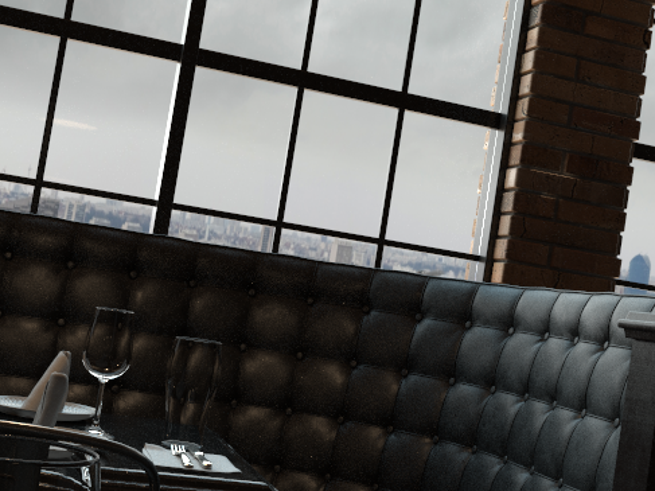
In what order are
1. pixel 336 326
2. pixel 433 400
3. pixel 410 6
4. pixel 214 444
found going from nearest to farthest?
pixel 214 444 → pixel 433 400 → pixel 336 326 → pixel 410 6

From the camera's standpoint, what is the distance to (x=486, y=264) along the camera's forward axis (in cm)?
448

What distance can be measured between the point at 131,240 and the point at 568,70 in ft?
5.84

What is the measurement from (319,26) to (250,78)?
33cm

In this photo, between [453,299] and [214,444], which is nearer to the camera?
[214,444]

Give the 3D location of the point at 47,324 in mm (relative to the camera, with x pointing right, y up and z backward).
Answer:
(-811, -232, -3593)

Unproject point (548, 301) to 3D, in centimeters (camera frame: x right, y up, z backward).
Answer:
(60, -16, -323)

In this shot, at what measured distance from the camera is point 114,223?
425 centimetres

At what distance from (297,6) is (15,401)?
7.25 ft

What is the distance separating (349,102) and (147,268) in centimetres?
114

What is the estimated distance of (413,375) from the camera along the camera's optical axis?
3.55 meters

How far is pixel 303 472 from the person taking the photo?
3.59 meters

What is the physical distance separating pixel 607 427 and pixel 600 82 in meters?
2.09

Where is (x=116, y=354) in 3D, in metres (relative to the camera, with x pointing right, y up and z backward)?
(-0.40, -0.21, -2.32)

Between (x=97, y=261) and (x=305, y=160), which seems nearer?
(x=97, y=261)

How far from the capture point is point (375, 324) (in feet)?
12.0

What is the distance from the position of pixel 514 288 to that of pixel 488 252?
107cm

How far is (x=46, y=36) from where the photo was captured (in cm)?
420

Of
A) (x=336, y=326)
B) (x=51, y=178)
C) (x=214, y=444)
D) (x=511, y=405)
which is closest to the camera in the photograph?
(x=214, y=444)

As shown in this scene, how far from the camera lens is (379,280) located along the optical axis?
12.2ft

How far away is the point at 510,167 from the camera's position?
4.50 metres

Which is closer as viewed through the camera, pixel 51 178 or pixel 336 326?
pixel 336 326

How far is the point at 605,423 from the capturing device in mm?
2698
